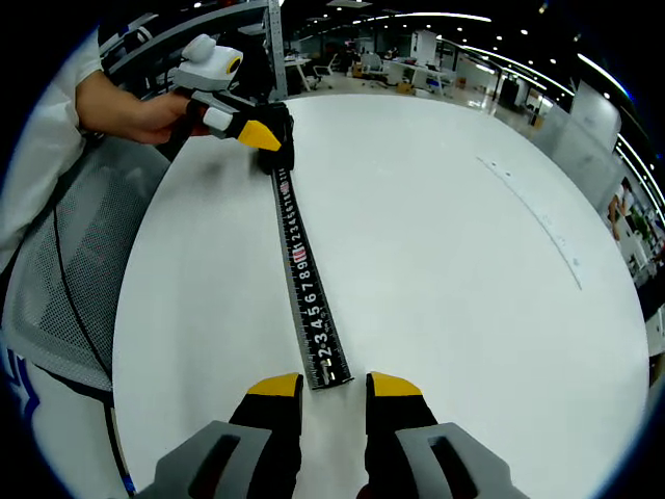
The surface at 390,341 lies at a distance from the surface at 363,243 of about 0.087 m.
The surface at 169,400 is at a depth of 0.112 m.
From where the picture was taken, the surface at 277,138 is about 0.229 m away.
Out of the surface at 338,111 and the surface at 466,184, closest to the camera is the surface at 466,184.
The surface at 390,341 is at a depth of 0.146 m.
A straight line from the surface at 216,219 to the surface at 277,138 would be 0.121 m long.
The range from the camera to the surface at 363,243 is 0.191 m.
